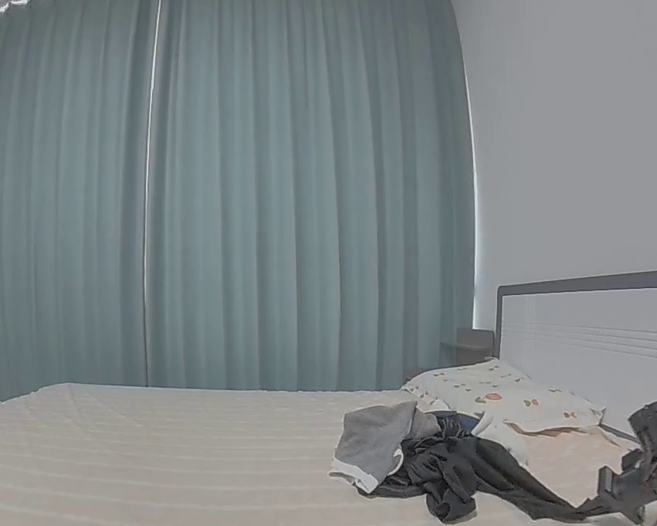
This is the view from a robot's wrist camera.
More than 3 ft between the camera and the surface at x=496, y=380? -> yes
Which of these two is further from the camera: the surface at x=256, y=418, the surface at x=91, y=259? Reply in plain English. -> The surface at x=91, y=259 is the more distant one.
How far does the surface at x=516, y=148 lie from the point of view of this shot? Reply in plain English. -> Roughly 5.6 ft from the viewpoint.
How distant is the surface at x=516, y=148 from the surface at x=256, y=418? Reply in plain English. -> The distance is about 5.0 ft.
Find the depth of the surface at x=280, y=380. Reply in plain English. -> The camera is 6.4 ft from the surface at x=280, y=380.
